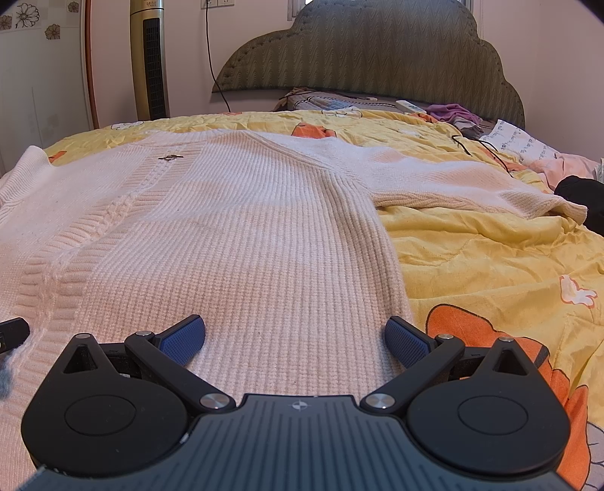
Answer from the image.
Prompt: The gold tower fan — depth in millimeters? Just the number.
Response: 688

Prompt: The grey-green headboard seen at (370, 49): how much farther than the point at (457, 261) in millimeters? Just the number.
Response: 915

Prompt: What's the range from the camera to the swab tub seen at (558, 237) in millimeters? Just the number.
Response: Can't see any swab tub

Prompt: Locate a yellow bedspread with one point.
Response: (491, 246)

